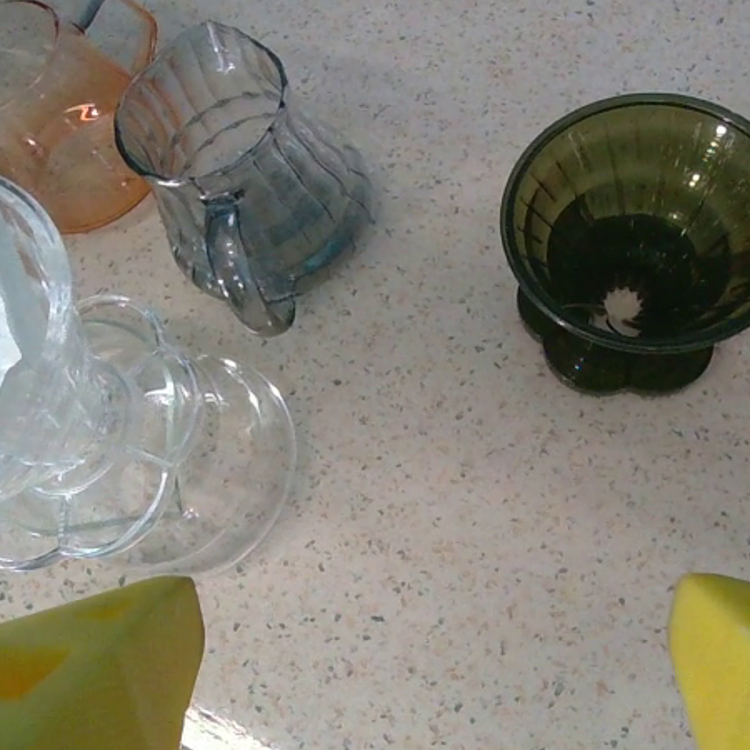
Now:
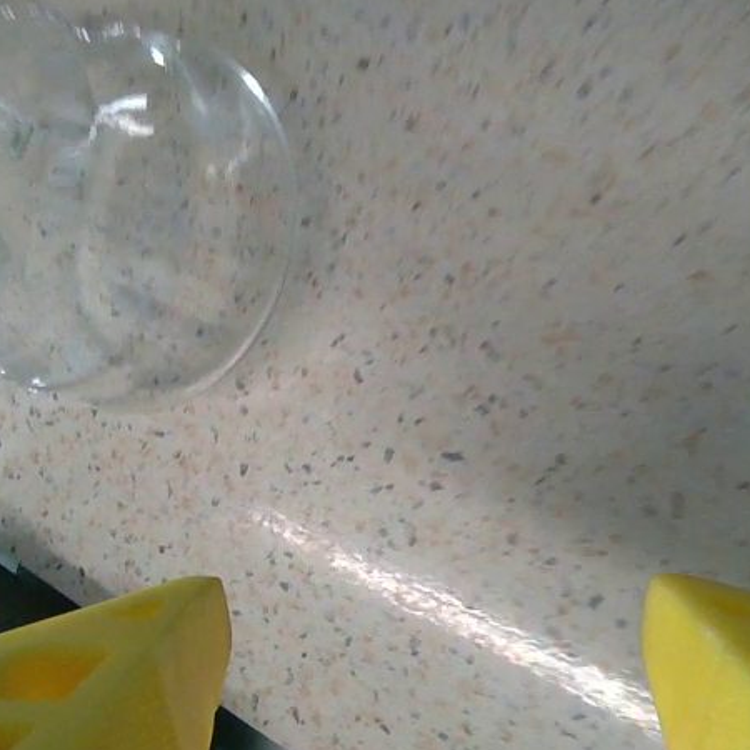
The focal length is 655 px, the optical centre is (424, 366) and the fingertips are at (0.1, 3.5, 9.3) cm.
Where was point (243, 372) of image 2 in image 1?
[243, 561]
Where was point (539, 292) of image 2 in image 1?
[432, 523]
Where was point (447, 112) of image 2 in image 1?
[385, 417]
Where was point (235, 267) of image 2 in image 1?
[248, 494]
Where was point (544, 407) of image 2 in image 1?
[432, 589]
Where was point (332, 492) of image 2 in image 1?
[298, 642]
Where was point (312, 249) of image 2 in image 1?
[297, 486]
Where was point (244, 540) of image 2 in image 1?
[231, 677]
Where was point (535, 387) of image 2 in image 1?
[427, 578]
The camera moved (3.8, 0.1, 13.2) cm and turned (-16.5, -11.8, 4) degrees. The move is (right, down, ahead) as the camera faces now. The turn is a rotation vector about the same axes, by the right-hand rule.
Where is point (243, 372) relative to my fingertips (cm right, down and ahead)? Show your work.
Same point in image 1: (243, 561)
Lens distortion: small
With the camera's turn undone = (243, 561) rotated by (16.5, 11.8, -4) degrees = (394, 370)
Parallax in x = 394 − 243 = 151 px
Pixels from centre = 394 − 424 = -30 px
Depth = (focal length × move right − pixels from centre × move ahead) / parallax = (655 × 3.8 − (-30) × 13.2) / 151 = (2489 − (-396)) / 151 = 2885 / 151 = 19.1 cm
Right of the camera = (x − centre x) × depth / focal length = (243 − 424) × 19.1 / 655 = -5.3 cm
Down from the camera = (y − centre y) × depth / focal length = (372 − 366) × 19.1 / 655 = 0.2 cm
From the fingertips = (right, down, depth) − fingertips = (-5.3, 0.2, 19.1) − (0.1, 3.5, 9.3) = (-5.4, -3.3, 9.8) cm
Between the fingers? no
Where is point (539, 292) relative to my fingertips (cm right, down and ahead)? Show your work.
Same point in image 1: (432, 523)
Lens distortion: small
With the camera's turn undone = (432, 523) rotated by (16.5, 11.8, -4) degrees = (572, 327)
Parallax in y = 327 − 292 = 35 px
Pixels from centre = 327 − 366 = -39 px
Depth = (focal length × move down − pixels from centre × move ahead) / parallax = (655 × 0.1 − (-39) × 13.2) / 35 = (65.5 − (-514.8)) / 35 = 580.3 / 35 = 16.6 cm
Right of the camera = (x − centre x) × depth / focal length = (539 − 424) × 16.6 / 655 = 2.9 cm
Down from the camera = (y − centre y) × depth / focal length = (292 − 366) × 16.6 / 655 = -1.9 cm
From the fingertips = (right, down, depth) − fingertips = (2.9, -1.9, 16.6) − (0.1, 3.5, 9.3) = (2.8, -5.4, 7.3) cm
Between the fingers? no
